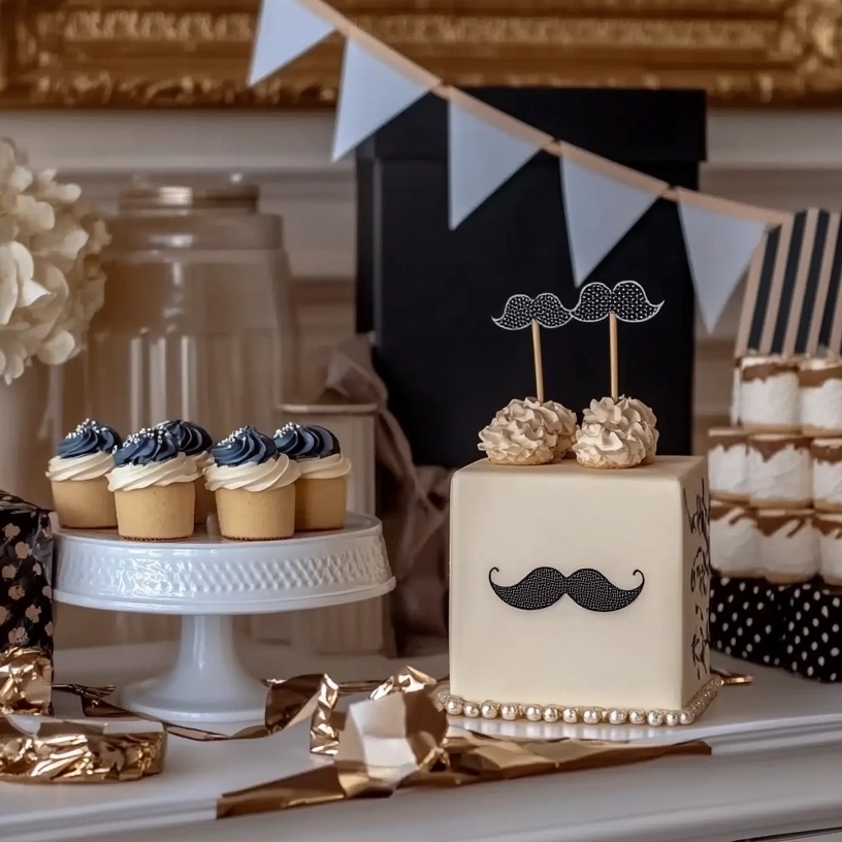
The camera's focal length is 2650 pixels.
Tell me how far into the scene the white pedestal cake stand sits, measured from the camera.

Its depth is about 6.0 feet.

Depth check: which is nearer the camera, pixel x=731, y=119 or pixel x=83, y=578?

I'd say pixel x=83, y=578.

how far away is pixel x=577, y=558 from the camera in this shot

Somewhere near 6.0 feet.

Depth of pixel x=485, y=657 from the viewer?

Somewhere near 6.1 feet.

